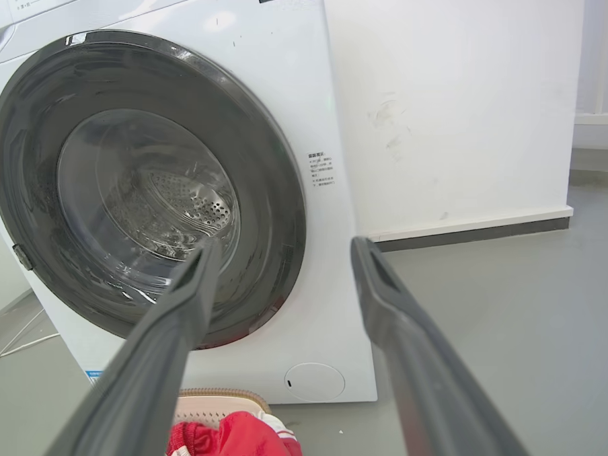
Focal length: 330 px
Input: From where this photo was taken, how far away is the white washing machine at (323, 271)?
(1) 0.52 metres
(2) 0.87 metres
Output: (1)
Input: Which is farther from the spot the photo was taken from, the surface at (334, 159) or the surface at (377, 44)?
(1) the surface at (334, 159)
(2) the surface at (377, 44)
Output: (2)
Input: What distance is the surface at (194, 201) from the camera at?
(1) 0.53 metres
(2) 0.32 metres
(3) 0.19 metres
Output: (1)
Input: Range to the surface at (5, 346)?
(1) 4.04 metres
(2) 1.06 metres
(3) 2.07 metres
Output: (2)
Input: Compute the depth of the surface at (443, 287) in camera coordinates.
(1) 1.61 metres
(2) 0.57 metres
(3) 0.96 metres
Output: (3)
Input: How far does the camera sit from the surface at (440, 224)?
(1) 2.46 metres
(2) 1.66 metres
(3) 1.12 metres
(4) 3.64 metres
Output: (3)
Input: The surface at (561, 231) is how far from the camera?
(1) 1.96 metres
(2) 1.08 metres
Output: (2)
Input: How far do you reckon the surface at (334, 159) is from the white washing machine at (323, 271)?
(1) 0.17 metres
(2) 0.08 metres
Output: (1)
